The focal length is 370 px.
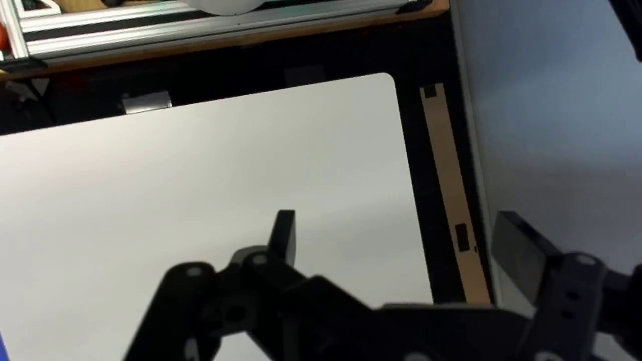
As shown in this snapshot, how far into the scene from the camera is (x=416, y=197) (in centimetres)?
149.0

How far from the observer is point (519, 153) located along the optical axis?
4.171 ft

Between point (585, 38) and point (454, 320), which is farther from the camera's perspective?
point (585, 38)

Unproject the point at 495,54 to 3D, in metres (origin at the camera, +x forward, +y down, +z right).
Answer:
(1.270, -0.441, 0.595)

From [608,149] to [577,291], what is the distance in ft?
3.64

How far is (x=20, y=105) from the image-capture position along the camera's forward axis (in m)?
1.11

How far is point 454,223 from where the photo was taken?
1.54 metres

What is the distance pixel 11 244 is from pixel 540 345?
0.59 metres

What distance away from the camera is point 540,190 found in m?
1.22

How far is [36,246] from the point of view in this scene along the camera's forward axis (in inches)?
18.78

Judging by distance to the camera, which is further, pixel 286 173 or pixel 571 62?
pixel 571 62

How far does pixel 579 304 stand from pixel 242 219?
0.48 meters

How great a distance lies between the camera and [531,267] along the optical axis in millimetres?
131

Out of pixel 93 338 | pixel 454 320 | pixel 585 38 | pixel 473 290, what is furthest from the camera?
pixel 473 290

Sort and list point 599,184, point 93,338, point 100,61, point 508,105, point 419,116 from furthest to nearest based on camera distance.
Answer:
point 419,116 → point 508,105 → point 599,184 → point 93,338 → point 100,61

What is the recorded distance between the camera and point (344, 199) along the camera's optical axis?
1.888 feet

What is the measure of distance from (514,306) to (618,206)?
658 millimetres

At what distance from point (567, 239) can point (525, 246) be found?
1250 mm

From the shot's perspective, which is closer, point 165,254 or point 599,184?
point 165,254

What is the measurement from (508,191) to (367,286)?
3.289ft

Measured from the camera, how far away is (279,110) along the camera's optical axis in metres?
0.54

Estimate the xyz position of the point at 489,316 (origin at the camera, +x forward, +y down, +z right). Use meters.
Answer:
(0.093, 0.034, 0.042)

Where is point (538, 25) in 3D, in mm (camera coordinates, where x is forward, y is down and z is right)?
(1075, -457, 629)
